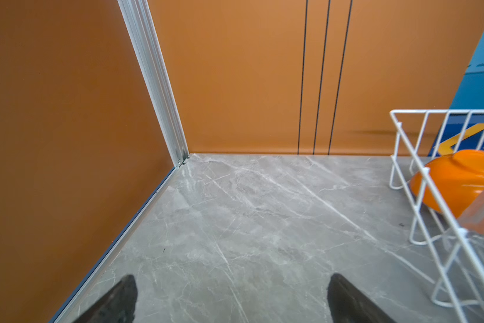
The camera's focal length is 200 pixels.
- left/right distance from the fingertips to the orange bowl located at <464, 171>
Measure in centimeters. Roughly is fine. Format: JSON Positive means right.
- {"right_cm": 31}
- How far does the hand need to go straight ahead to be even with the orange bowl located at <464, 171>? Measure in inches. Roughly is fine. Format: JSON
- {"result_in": 7}
